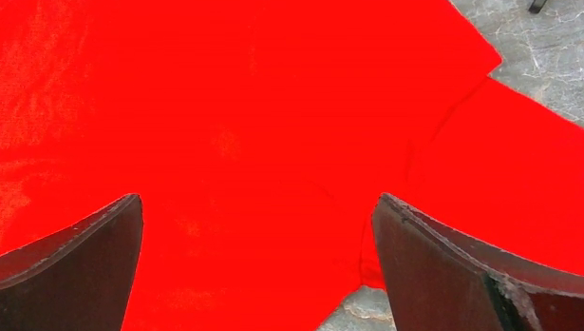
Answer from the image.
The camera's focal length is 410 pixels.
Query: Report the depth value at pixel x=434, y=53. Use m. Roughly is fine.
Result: 0.32
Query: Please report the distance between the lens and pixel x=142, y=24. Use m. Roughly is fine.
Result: 0.38
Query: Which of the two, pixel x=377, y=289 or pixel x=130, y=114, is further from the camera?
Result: pixel x=130, y=114
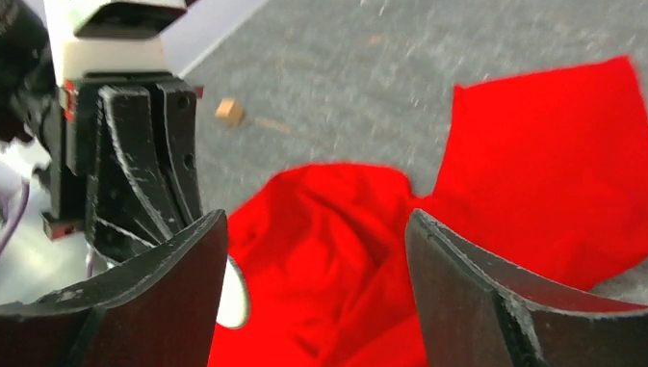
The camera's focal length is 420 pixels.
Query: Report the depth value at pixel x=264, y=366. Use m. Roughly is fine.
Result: 0.38
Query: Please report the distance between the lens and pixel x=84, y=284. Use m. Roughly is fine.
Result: 0.08
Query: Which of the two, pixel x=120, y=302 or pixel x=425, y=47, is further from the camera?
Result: pixel x=425, y=47
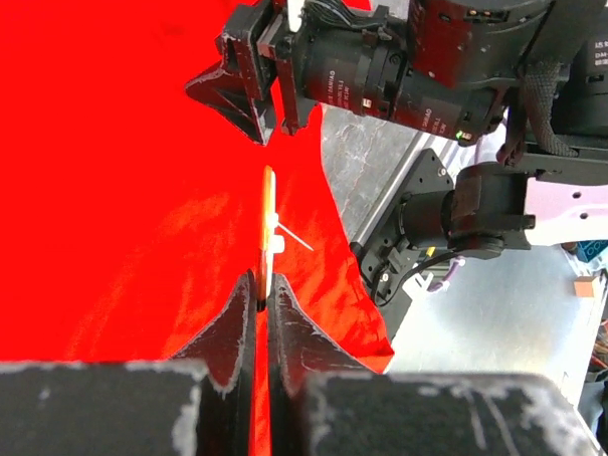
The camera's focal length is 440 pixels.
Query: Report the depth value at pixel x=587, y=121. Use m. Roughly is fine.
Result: 0.22
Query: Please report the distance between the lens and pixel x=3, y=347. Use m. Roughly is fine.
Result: 0.26
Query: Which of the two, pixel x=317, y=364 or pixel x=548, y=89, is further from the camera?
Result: pixel x=548, y=89
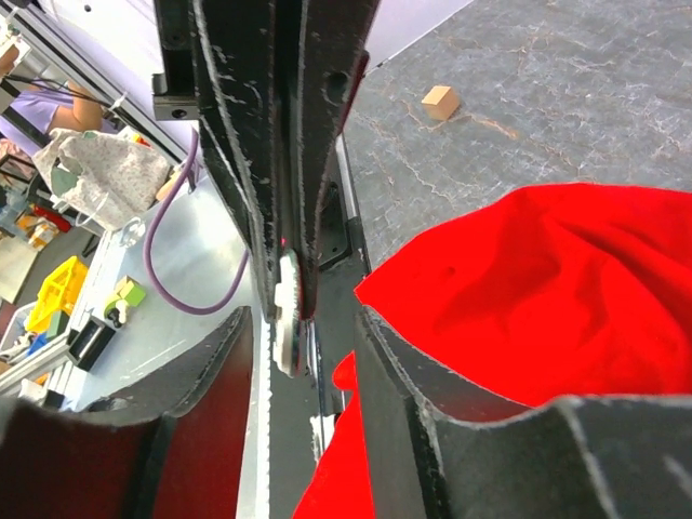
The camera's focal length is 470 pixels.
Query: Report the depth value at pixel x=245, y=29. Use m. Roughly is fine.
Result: 0.12
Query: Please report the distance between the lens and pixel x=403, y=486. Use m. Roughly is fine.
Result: 0.07
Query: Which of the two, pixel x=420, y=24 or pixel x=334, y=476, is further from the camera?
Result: pixel x=420, y=24
